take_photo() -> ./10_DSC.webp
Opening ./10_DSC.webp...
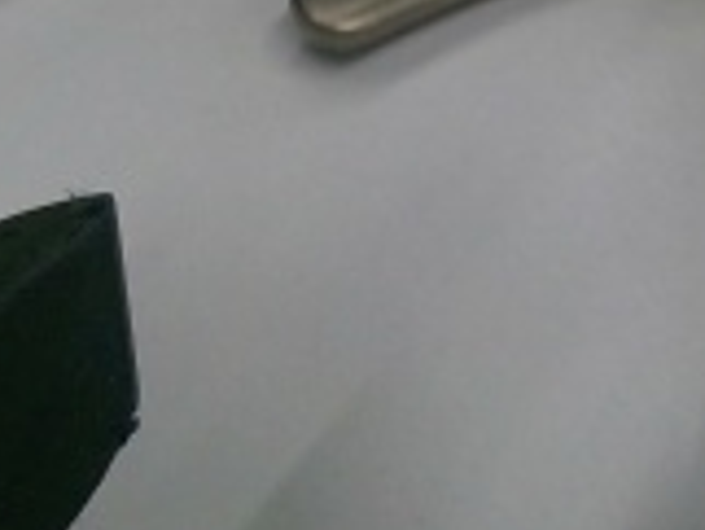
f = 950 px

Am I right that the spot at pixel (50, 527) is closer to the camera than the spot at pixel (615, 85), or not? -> yes
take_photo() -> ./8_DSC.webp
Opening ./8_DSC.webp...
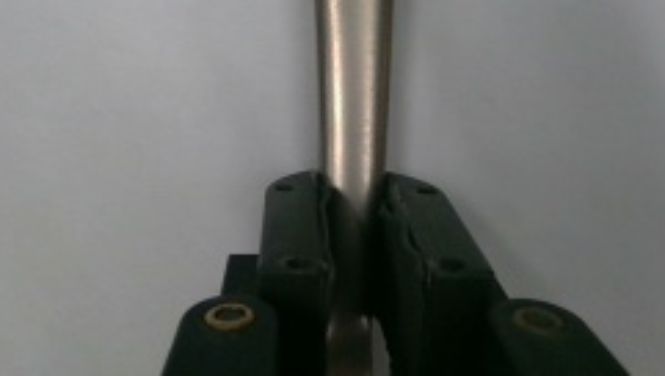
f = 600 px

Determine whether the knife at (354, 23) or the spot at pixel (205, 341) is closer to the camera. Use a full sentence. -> In this photo, of the knife at (354, 23) and the spot at pixel (205, 341), the one closer to the camera is the spot at pixel (205, 341).
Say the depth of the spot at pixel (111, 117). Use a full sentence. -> Judging by eye, the spot at pixel (111, 117) is 0.107 metres from the camera.
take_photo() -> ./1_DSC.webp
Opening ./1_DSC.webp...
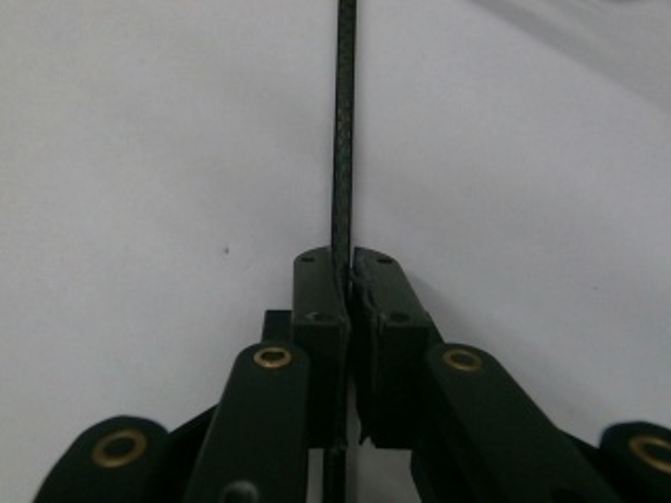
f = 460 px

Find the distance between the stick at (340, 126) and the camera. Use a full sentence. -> In camera coordinates, the stick at (340, 126) has a depth of 0.123 metres.
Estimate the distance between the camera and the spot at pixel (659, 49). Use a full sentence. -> The depth of the spot at pixel (659, 49) is 0.142 metres.
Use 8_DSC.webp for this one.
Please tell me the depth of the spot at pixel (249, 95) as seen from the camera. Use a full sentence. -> The spot at pixel (249, 95) sits 0.108 metres from the camera.
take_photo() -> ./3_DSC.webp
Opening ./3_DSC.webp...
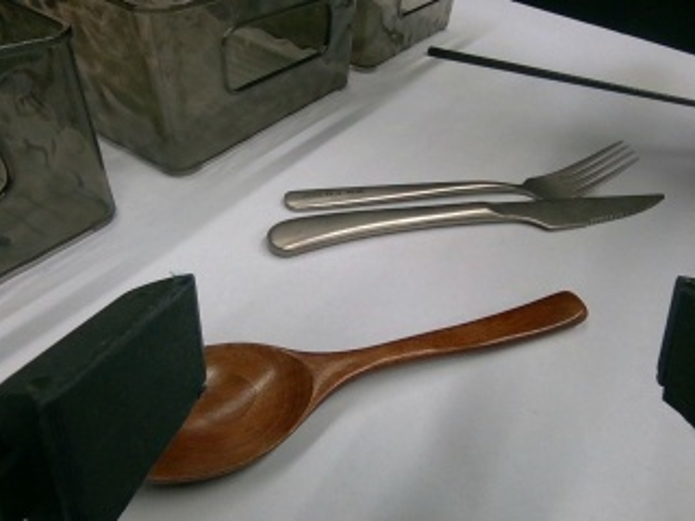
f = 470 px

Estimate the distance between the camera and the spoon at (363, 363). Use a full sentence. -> The depth of the spoon at (363, 363) is 0.162 metres.
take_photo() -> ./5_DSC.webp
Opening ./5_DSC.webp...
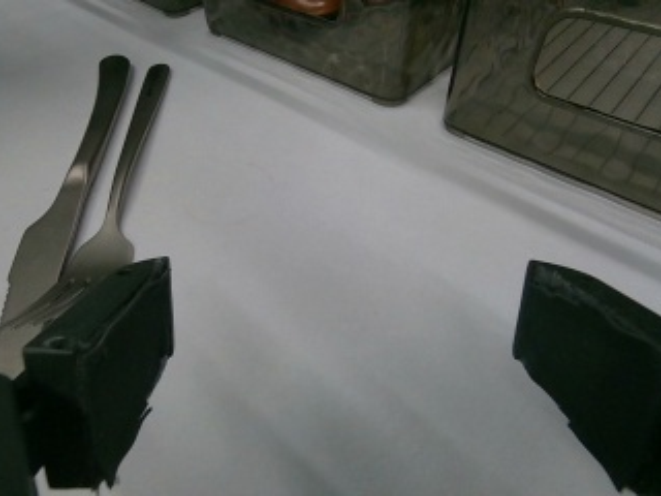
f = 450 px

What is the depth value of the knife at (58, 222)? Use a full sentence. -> The distance from the camera to the knife at (58, 222) is 0.170 metres.
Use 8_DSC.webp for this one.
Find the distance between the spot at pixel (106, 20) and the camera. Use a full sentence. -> Seen from the camera, the spot at pixel (106, 20) lies at a depth of 0.106 metres.
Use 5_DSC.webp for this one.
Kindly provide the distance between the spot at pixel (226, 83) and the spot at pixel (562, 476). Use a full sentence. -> Taking depth into account, the spot at pixel (226, 83) and the spot at pixel (562, 476) are 0.225 metres apart.
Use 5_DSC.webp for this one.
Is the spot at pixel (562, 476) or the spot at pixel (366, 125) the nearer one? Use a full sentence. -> Between the spot at pixel (562, 476) and the spot at pixel (366, 125), the one more in the foreground is the spot at pixel (562, 476).
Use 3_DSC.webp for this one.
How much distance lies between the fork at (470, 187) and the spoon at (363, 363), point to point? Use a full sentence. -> Measured in 3D, the distance from the fork at (470, 187) to the spoon at (363, 363) is 0.129 metres.
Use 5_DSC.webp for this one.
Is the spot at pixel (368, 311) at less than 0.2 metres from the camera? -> yes
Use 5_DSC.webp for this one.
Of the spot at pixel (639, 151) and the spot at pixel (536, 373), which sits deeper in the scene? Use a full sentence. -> When the spot at pixel (639, 151) and the spot at pixel (536, 373) are compared by camera distance, the farther is the spot at pixel (639, 151).
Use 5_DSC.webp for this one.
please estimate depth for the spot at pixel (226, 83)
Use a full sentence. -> The picture puts the spot at pixel (226, 83) at a depth of 0.242 metres.
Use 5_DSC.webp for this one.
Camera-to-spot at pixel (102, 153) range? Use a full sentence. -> The distance between the lens and the spot at pixel (102, 153) is 0.200 metres.
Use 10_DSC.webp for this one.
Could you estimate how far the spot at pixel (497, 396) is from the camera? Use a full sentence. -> From where the picture was taken, the spot at pixel (497, 396) is about 0.134 metres away.
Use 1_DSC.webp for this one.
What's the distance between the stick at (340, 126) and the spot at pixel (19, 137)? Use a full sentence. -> Measured in 3D, the distance from the stick at (340, 126) to the spot at pixel (19, 137) is 0.087 metres.
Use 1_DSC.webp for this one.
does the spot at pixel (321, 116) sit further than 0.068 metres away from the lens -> yes
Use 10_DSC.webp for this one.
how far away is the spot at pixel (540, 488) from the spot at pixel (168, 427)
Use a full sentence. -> The distance from the spot at pixel (168, 427) to the spot at pixel (540, 488) is 0.049 metres.
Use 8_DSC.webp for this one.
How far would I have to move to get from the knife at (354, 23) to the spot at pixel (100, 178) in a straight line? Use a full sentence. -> Going straight from the knife at (354, 23) to the spot at pixel (100, 178) covers 0.055 metres.
